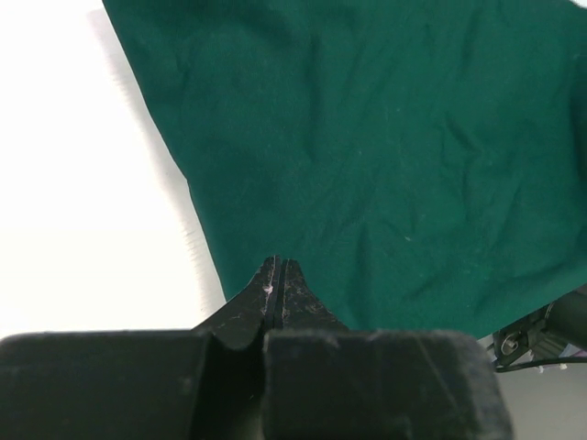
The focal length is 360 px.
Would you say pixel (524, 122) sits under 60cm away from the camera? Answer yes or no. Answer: yes
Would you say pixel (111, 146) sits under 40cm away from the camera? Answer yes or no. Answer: yes
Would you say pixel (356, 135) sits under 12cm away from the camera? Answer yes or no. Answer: no
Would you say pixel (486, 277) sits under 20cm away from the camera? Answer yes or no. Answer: no
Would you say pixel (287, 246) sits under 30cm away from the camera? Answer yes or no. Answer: yes
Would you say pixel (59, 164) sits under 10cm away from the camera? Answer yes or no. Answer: no
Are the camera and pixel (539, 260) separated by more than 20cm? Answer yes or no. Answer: yes
